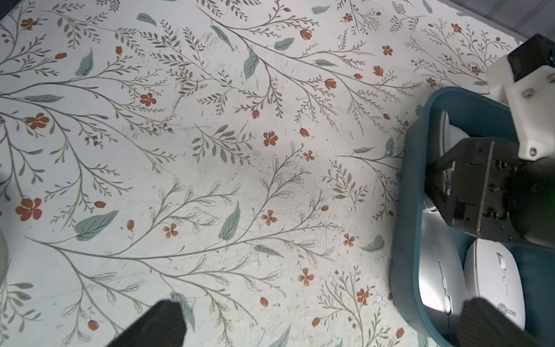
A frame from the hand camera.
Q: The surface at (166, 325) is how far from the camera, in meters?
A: 0.096 m or so.
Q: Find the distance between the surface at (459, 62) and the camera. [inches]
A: It's 15.5 in away.
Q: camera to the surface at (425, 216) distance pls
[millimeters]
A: 290 mm.
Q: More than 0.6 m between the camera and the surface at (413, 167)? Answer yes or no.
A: No.
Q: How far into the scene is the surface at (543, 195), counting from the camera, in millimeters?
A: Depth: 166 mm.
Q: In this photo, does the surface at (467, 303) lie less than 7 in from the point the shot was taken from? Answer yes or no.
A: Yes.
